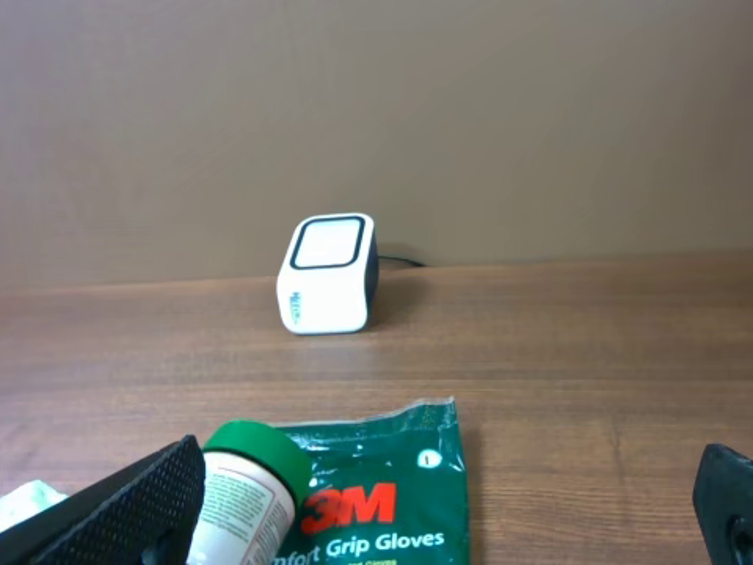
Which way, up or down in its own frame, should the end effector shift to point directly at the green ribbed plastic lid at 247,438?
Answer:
down
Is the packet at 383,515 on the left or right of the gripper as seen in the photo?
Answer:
left
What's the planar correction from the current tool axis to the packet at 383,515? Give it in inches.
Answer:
1.5 inches left and 6.7 inches down
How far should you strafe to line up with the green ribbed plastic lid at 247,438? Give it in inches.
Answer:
4.5 inches left
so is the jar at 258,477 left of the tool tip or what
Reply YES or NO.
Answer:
YES
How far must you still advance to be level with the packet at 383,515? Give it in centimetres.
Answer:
about 13.6 centimetres
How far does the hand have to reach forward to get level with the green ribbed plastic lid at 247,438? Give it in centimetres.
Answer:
about 14.6 centimetres
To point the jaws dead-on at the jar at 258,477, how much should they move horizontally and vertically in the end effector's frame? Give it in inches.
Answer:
4.0 inches left and 5.2 inches down
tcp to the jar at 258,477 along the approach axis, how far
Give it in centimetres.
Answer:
about 12.6 centimetres
